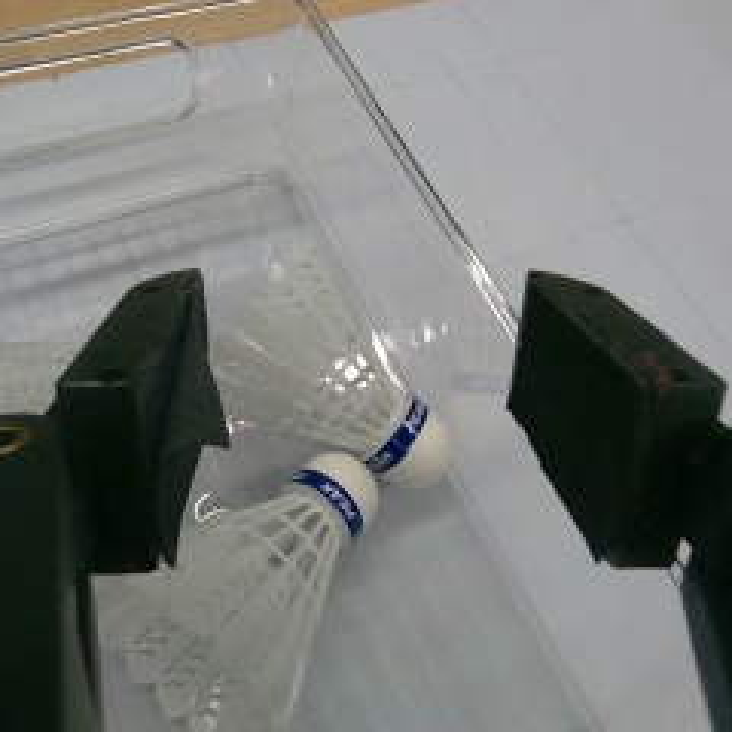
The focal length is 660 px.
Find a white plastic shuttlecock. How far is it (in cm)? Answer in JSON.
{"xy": [309, 382], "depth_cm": 18.7}
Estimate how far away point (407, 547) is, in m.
0.206
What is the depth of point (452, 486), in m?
0.217
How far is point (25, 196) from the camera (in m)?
0.249
